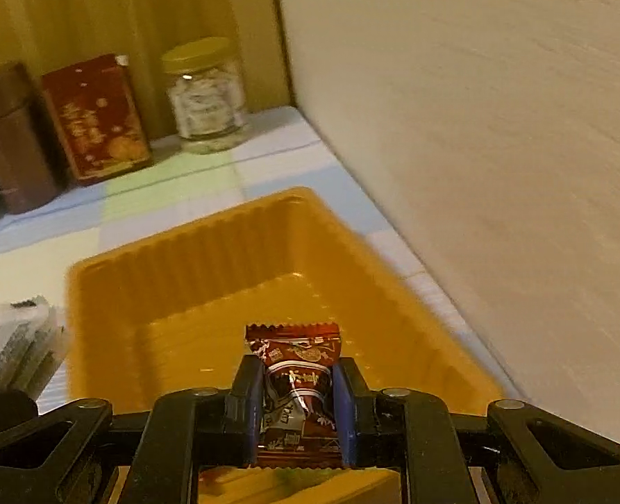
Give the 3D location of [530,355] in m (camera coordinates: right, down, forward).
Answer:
(0.135, 0.063, 0.295)

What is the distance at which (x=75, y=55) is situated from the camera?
649 mm

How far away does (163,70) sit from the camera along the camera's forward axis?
0.640 metres

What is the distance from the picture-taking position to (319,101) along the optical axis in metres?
0.644

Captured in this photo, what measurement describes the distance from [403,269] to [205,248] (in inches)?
6.57

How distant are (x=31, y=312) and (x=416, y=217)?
12.66 inches

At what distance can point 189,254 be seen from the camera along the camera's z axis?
41.4cm

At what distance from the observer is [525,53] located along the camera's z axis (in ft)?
0.729

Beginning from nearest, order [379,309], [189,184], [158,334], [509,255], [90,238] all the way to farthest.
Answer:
[509,255]
[379,309]
[158,334]
[90,238]
[189,184]

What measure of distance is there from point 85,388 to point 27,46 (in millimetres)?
566

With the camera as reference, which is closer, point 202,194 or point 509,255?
point 509,255

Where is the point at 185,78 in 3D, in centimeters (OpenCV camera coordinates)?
(-15.8, -22.1, 62.9)

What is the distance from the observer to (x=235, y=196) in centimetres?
57.7

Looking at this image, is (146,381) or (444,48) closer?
(444,48)

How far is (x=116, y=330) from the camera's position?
0.390 m

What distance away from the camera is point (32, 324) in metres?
0.171

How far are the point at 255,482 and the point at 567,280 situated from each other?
209 millimetres

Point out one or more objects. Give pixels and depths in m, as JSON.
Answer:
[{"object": "brown candy", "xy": [297, 390], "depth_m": 0.135}]
